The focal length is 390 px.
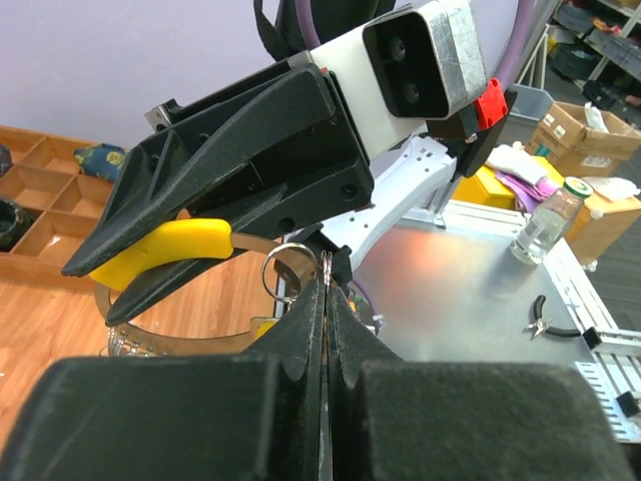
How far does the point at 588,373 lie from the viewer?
0.590 meters

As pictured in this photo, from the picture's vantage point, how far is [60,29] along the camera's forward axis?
0.576 meters

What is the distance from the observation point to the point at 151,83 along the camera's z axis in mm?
633

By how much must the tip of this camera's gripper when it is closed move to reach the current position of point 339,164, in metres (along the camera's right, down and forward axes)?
(0.006, -0.055, 0.030)

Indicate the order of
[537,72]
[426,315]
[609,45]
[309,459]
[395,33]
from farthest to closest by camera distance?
[609,45] > [537,72] > [426,315] > [395,33] > [309,459]

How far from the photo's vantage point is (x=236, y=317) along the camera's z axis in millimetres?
533

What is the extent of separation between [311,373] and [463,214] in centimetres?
80.4

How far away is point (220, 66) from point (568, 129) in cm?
125.5

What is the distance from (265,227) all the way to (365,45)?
8.9 centimetres

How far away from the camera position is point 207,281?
56.3 centimetres

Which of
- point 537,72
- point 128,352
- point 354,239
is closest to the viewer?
point 128,352

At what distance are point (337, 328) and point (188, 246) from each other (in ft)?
0.264

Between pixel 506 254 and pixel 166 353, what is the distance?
71.1cm

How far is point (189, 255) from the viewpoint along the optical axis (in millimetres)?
155

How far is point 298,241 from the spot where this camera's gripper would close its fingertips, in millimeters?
301

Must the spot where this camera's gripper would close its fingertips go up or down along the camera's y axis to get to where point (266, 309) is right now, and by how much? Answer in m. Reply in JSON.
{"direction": "down", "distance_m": 0.073}

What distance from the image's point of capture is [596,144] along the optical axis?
4.422ft

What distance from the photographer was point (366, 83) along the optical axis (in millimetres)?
174

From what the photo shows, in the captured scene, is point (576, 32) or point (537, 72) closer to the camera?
point (537, 72)

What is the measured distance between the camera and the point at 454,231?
0.776m

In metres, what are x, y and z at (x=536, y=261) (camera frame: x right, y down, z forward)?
(0.401, 0.033, 0.745)

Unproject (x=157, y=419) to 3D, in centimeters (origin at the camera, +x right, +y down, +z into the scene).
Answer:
(-1.4, 1.4, 3.1)

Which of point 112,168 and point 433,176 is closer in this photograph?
point 433,176

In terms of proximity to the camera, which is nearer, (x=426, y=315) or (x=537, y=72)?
(x=426, y=315)

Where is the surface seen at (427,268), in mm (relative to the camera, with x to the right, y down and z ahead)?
(175, 42, 684)

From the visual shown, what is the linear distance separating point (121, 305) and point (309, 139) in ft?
0.344

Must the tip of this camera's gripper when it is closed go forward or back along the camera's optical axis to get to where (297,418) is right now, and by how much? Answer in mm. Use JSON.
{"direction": "back", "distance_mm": 100}
